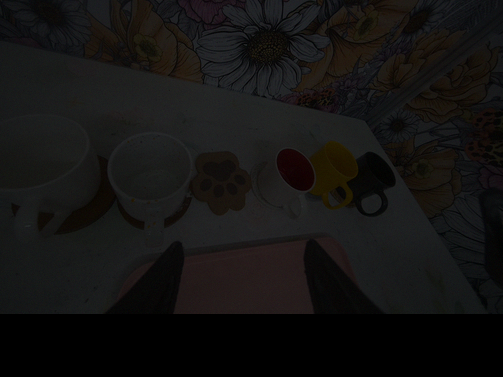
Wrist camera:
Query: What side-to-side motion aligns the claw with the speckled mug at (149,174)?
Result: The lateral shift required before the jaws line up with the speckled mug at (149,174) is 0.150 m left.
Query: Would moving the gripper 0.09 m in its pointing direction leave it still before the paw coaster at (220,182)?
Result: yes
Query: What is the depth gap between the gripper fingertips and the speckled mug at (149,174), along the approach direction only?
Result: The forward offset of the speckled mug at (149,174) from the gripper's fingertips along the tool axis is 0.179 m.
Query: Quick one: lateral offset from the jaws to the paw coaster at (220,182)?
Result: I need to move sideways to line up with the paw coaster at (220,182), and the move is 0.043 m left.
